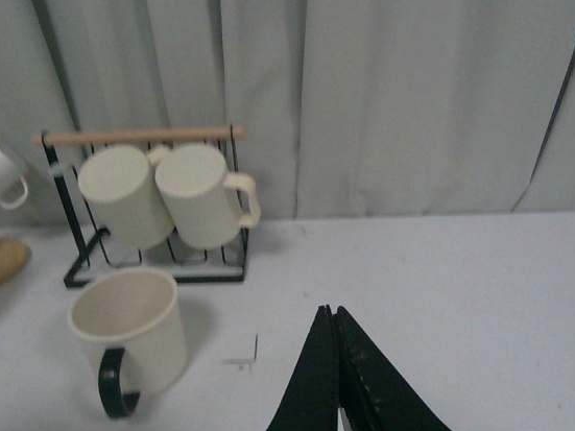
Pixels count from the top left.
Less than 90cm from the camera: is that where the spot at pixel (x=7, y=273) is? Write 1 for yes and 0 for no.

1

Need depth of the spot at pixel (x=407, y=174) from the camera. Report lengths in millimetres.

602

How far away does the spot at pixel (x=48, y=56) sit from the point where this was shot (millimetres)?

494

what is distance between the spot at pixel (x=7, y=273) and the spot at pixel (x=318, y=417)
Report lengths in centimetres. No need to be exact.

59

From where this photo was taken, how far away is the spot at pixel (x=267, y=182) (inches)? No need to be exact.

24

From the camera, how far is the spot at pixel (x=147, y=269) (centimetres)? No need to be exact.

40

